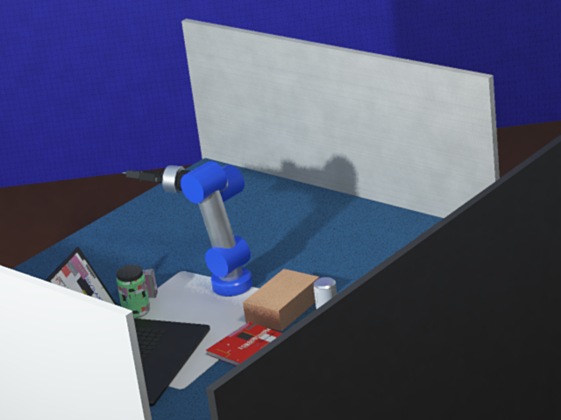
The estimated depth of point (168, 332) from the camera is 13.3 feet.
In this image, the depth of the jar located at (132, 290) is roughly 13.5 feet.
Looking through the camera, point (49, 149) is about 21.5 feet away.
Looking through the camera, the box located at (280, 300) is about 13.2 feet away.
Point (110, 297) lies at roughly 13.5 feet from the camera.
